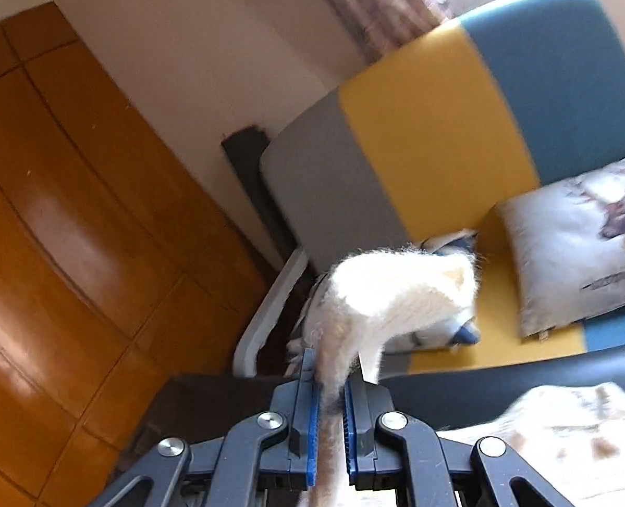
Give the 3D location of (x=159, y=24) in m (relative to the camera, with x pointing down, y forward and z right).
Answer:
(-0.955, 0.967, -0.640)

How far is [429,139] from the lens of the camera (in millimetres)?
715

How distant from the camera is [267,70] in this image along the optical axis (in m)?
1.017

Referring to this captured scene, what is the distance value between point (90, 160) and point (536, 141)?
153.0 centimetres

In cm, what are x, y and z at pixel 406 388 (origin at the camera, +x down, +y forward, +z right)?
(18.0, 38.9, 12.5)

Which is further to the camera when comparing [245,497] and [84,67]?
[84,67]

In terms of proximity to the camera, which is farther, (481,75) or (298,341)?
(298,341)

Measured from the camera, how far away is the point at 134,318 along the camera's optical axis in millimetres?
1096

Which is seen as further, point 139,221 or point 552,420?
point 139,221

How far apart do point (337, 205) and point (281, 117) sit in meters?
0.452

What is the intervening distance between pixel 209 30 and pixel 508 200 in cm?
115.4

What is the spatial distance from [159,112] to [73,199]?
21.92 inches

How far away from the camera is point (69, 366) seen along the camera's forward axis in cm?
83.7

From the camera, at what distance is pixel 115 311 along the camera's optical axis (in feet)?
3.428

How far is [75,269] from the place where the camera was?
37.61 inches

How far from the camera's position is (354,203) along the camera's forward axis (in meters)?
0.917

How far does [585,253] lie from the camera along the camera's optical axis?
0.424 m
